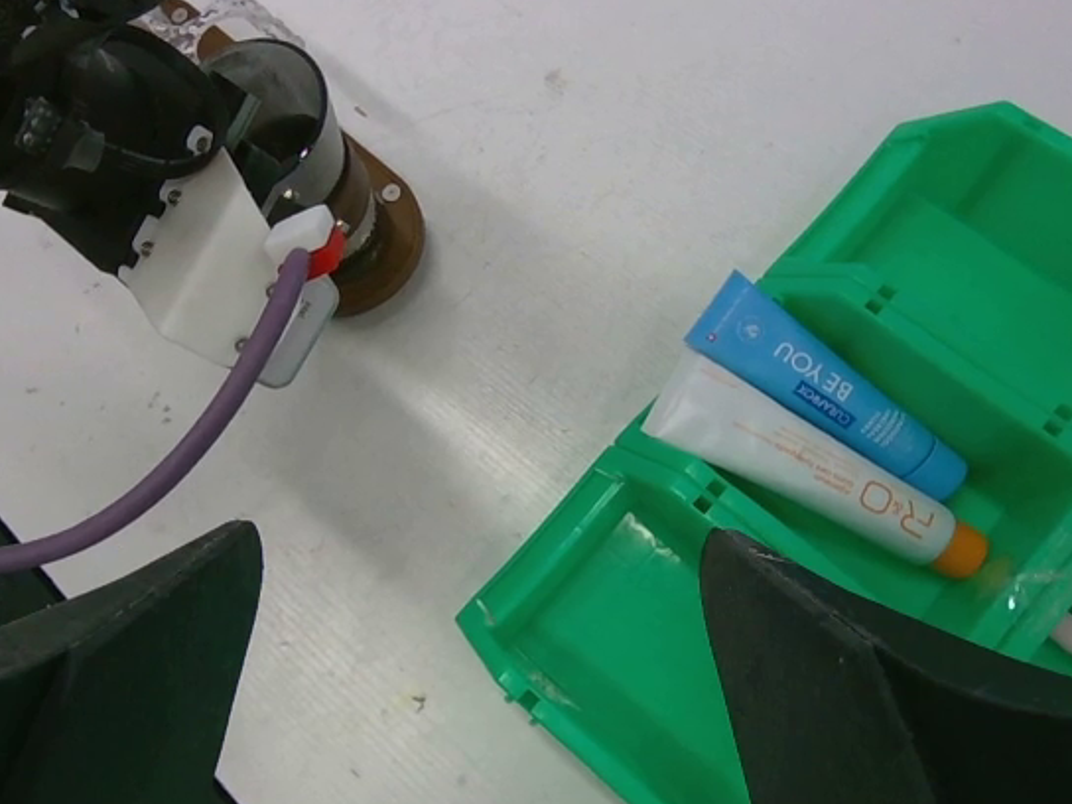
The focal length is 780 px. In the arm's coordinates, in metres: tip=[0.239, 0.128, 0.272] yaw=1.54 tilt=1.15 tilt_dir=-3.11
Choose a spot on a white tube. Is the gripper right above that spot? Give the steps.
White tube: pixel (708, 412)
Where the gripper would land: (557, 626)
Gap right in the picture ≈ 0.077 m
Gap up in the picture ≈ 0.097 m
Picture right, in the arm's axes = (cos(yaw), sin(yaw)) = (cos(1.54), sin(1.54)) = (0.031, 1.000)
Picture up, in the arm's axes = (-sin(yaw), cos(yaw)) = (-1.000, 0.031)
Move = gap right · picture right + gap up · picture up = 0.077 · (0.031, 1.000) + 0.097 · (-1.000, 0.031) = (-0.095, 0.080) m
New position = tip + move = (0.239, 0.128) + (-0.095, 0.080) = (0.144, 0.208) m
Distance to move = √((-0.095)² + 0.080²) = 0.124 m
Lined up (within 0.02 m)? 0.124 ≥ 0.02, so no
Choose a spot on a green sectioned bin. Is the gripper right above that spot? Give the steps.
Green sectioned bin: pixel (962, 272)
Where the gripper would land: (557, 626)
Gap right in the picture ≈ 0.226 m
Gap up in the picture ≈ 0.188 m
Picture right, in the arm's axes = (cos(yaw), sin(yaw)) = (cos(1.54), sin(1.54)) = (0.031, 1.000)
Picture up, in the arm's axes = (-sin(yaw), cos(yaw)) = (-1.000, 0.031)
Move = gap right · picture right + gap up · picture up = 0.226 · (0.031, 1.000) + 0.188 · (-1.000, 0.031) = (-0.181, 0.232) m
New position = tip + move = (0.239, 0.128) + (-0.181, 0.232) = (0.058, 0.360) m
Distance to move = √((-0.181)² + 0.232²) = 0.294 m
Lined up (within 0.02 m)? 0.294 ≥ 0.02, so no
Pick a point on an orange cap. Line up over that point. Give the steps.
Orange cap: pixel (962, 554)
Where the gripper would land: (557, 626)
Gap right in the picture ≈ 0.192 m
Gap up in the picture ≈ 0.030 m
Picture right, in the arm's axes = (cos(yaw), sin(yaw)) = (cos(1.54), sin(1.54)) = (0.031, 1.000)
Picture up, in the arm's axes = (-sin(yaw), cos(yaw)) = (-1.000, 0.031)
Move = gap right · picture right + gap up · picture up = 0.192 · (0.031, 1.000) + 0.030 · (-1.000, 0.031) = (-0.024, 0.193) m
New position = tip + move = (0.239, 0.128) + (-0.024, 0.193) = (0.215, 0.321) m
Distance to move = √((-0.024)² + 0.193²) = 0.194 m
Lined up already (within 0.02 m)? 0.194 ≥ 0.02, so no
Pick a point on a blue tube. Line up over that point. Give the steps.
Blue tube: pixel (743, 332)
Where the gripper would land: (557, 626)
Gap right in the picture ≈ 0.096 m
Gap up in the picture ≈ 0.137 m
Picture right, in the arm's axes = (cos(yaw), sin(yaw)) = (cos(1.54), sin(1.54)) = (0.031, 1.000)
Picture up, in the arm's axes = (-sin(yaw), cos(yaw)) = (-1.000, 0.031)
Move = gap right · picture right + gap up · picture up = 0.096 · (0.031, 1.000) + 0.137 · (-1.000, 0.031) = (-0.134, 0.100) m
New position = tip + move = (0.239, 0.128) + (-0.134, 0.100) = (0.105, 0.228) m
Distance to move = √((-0.134)² + 0.100²) = 0.167 m
Lined up already (within 0.02 m)? 0.167 ≥ 0.02, so no
